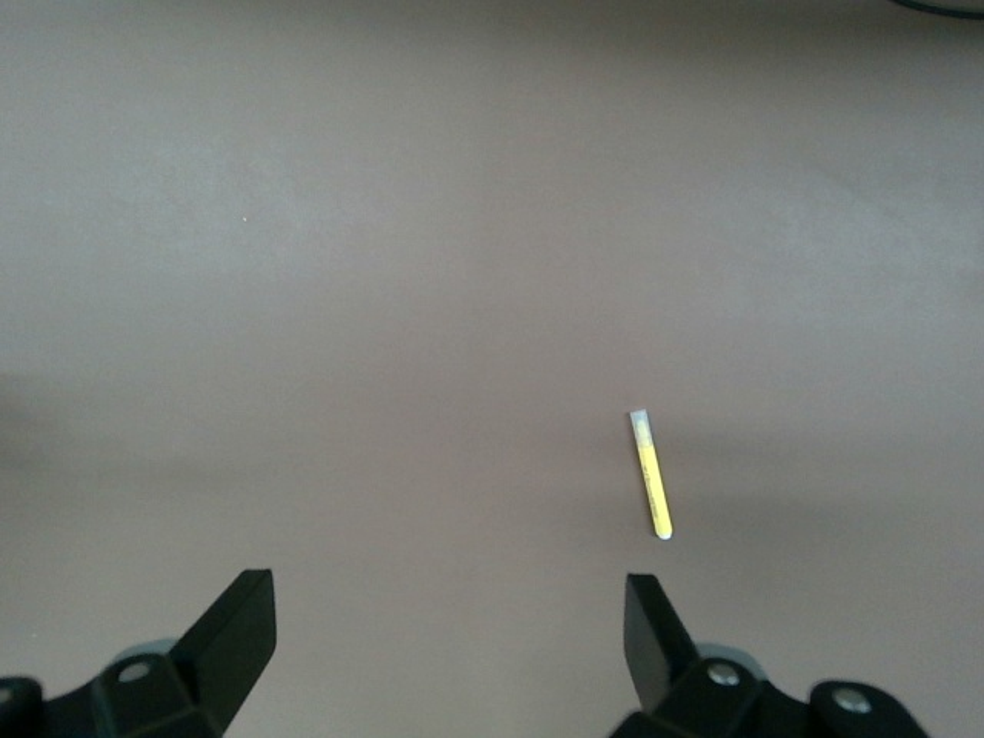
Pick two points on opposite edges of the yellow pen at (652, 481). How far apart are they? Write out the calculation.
Physical size ≈ 13.1 cm
Edges: (637, 411), (666, 539)
Size in pixels = √((666 − 637)² + (539 − 411)²) = 131 px
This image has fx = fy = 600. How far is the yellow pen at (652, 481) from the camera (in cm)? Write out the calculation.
Depth = focal length × physical size / size in pixels = 600 × 13.1 / 131 = 60.0 cm
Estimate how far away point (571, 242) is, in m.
0.555
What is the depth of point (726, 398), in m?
0.576
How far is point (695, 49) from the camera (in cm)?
53.6
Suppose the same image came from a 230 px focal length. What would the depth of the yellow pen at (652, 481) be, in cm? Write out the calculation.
Depth = focal length × physical size / size in pixels = 230 × 13.1 / 131 = 23.0 cm
